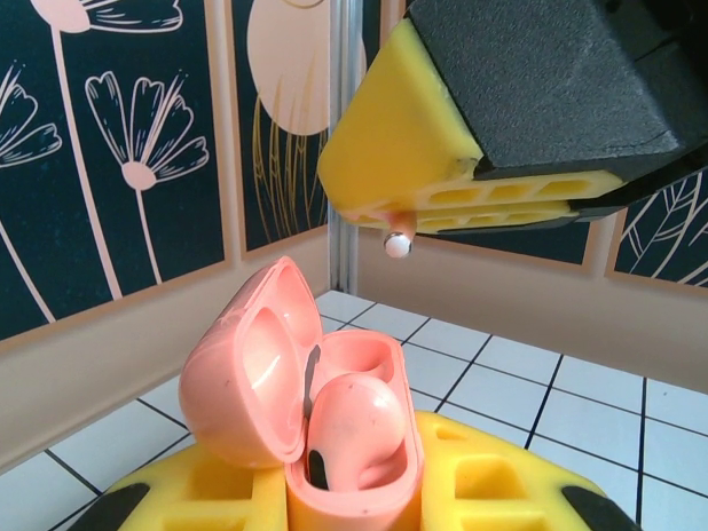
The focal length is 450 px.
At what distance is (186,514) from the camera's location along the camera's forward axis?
0.213ft

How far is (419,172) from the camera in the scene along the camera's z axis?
0.089 meters

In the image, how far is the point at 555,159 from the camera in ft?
0.265

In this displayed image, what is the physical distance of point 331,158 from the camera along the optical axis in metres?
0.105

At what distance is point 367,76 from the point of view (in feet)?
0.307

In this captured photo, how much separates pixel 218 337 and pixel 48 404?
0.512m

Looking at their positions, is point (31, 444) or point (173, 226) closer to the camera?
point (31, 444)

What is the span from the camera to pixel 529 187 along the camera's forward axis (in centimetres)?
9.5

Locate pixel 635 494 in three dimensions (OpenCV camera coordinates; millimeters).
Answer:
(254, 208, 407)

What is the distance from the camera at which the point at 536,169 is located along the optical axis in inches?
3.27

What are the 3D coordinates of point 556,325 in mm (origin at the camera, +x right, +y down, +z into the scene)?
(313, 93, 701)

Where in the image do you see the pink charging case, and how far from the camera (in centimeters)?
(245, 388), 6.7 centimeters

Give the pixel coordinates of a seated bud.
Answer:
(356,422)

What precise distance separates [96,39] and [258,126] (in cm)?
23.9

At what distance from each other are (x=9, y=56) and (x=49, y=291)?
0.710 ft

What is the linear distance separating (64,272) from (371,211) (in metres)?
0.464

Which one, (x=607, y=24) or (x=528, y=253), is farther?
(x=528, y=253)

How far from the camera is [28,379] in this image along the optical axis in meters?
0.445

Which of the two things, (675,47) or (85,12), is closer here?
(675,47)
